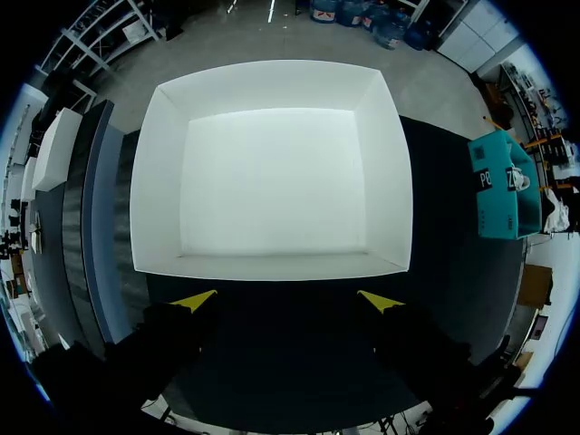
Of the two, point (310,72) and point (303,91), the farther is point (303,91).
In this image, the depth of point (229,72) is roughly 223mm.
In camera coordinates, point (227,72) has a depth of 222mm.
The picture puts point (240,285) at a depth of 348mm.
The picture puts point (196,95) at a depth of 265mm.
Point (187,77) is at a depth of 212mm.
